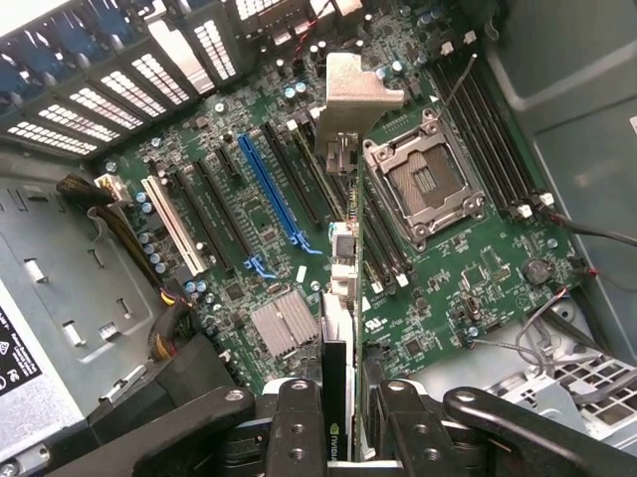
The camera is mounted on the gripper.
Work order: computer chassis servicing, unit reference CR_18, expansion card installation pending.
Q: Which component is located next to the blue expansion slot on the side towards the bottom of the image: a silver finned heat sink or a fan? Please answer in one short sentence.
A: A silver finned heat sink is located next to the blue expansion slot.
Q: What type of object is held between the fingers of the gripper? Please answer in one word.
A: Card
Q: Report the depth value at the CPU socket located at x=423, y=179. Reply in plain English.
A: It's about 12.7in away.
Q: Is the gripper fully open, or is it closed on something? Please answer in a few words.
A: Closed on something
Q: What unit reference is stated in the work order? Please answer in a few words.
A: Unit reference CR_18
